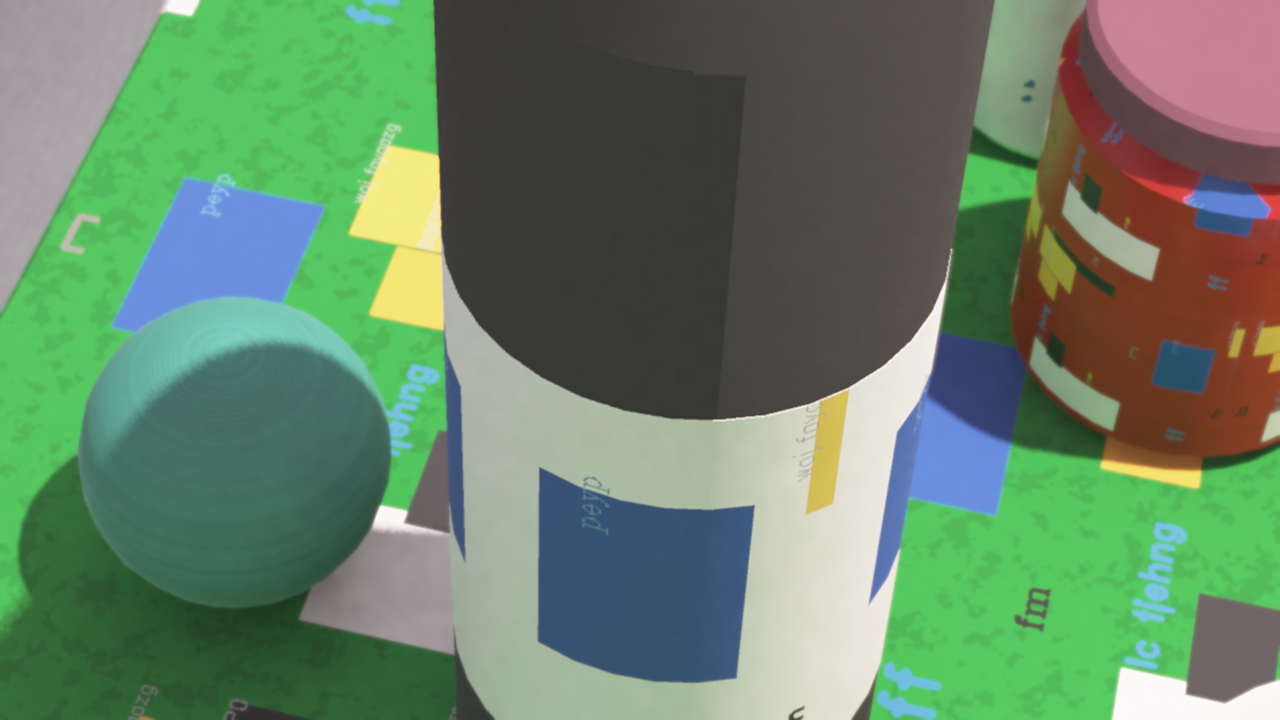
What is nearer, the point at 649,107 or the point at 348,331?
the point at 649,107

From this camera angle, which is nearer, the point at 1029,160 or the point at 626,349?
the point at 626,349

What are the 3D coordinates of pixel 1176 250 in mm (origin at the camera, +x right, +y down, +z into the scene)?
(114, -23, 590)

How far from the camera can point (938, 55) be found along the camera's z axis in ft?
1.328

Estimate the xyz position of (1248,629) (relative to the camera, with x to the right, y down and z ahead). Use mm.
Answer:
(135, 60, 614)

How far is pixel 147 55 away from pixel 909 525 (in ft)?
0.792

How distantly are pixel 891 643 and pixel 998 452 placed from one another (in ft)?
0.201

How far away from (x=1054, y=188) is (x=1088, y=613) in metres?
0.095

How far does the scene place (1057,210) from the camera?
61.4 centimetres

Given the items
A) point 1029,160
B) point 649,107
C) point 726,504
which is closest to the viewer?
point 649,107

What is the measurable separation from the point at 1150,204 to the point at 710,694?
15.4 cm

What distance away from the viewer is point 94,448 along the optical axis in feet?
1.886

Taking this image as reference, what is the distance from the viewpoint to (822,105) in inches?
15.63

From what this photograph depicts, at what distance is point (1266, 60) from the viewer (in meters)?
0.579

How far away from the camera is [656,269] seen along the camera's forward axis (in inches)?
16.58

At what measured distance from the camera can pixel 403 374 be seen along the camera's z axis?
65.4 cm

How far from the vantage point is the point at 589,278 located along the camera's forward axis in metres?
0.428
